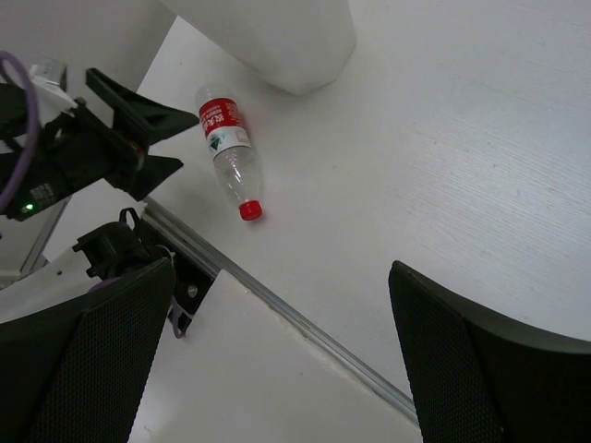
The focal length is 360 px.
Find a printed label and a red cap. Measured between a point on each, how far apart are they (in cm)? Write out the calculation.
Printed label: pixel (220, 117), depth ≈ 54.2 cm
Red cap: pixel (251, 211), depth ≈ 51.8 cm
Gap in the image plane ≈ 15.1 cm
Depth gap = 54.2 - 51.8 = 2.4 cm
Straight-line distance = sqrt(gap in the image plane^2 + depth gap^2) = sqrt(15.1^2 + 2.4^2) = 15.3 cm
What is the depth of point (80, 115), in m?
0.366
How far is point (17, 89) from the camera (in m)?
0.293
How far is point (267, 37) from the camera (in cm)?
40.2
